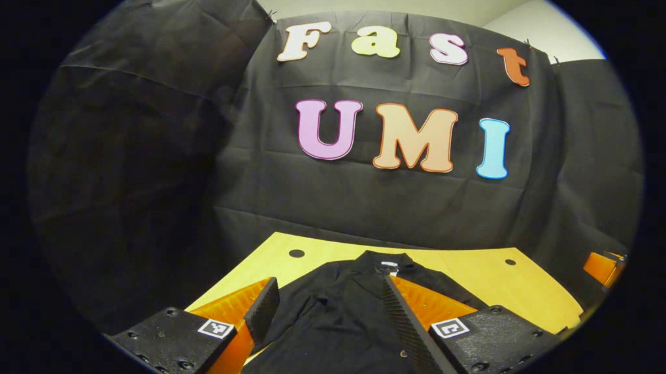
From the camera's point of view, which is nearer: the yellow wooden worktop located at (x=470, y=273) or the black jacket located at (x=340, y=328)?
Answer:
the black jacket
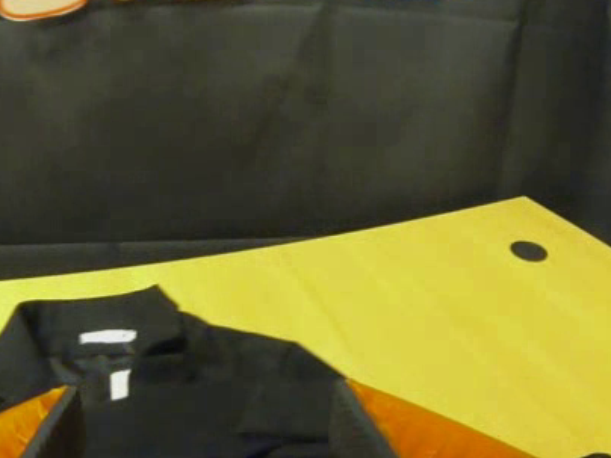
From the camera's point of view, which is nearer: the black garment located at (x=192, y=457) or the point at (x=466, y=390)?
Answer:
the black garment located at (x=192, y=457)
